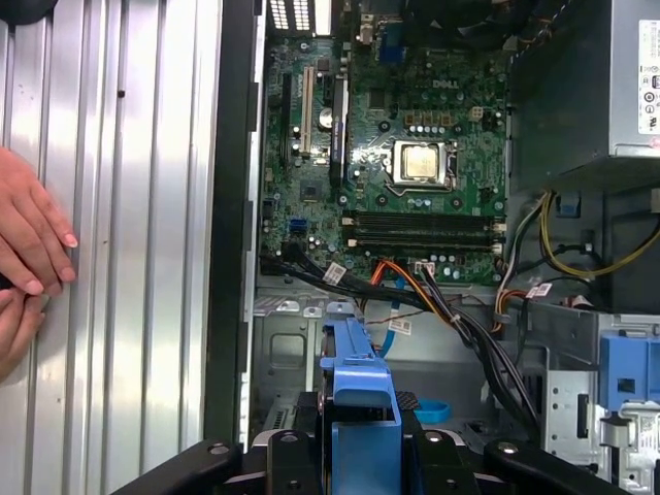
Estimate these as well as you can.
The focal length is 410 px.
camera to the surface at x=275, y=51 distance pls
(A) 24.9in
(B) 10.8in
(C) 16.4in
C
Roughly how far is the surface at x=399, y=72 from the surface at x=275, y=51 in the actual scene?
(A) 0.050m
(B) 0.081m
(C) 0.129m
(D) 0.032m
C
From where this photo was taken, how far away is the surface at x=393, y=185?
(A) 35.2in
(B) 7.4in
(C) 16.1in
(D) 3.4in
C
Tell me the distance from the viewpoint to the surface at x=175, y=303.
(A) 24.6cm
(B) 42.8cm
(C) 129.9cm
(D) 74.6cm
B
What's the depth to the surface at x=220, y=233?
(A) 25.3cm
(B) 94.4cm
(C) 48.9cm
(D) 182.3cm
A
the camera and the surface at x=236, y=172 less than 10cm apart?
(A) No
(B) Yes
A
